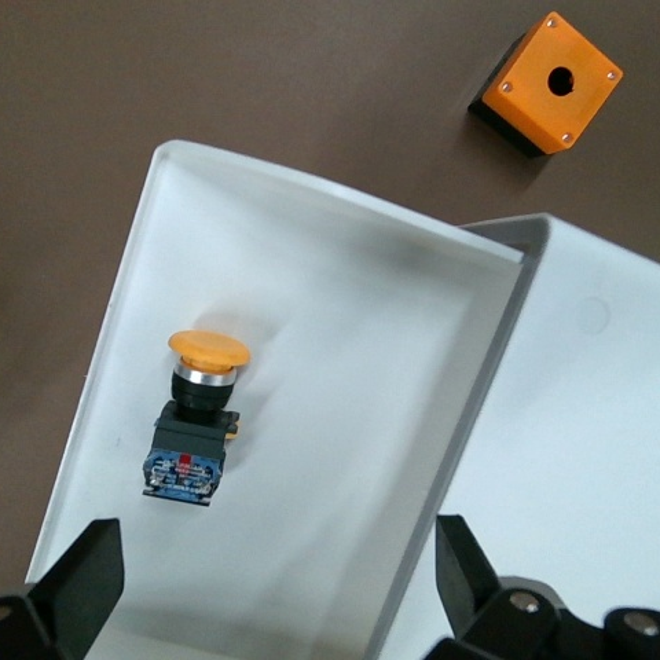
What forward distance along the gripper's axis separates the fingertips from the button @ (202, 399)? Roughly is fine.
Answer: About 8 cm.
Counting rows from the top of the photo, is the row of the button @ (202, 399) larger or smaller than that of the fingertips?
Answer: Smaller.
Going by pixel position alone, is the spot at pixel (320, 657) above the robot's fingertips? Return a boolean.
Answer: False.
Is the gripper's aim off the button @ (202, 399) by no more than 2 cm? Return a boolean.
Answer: False
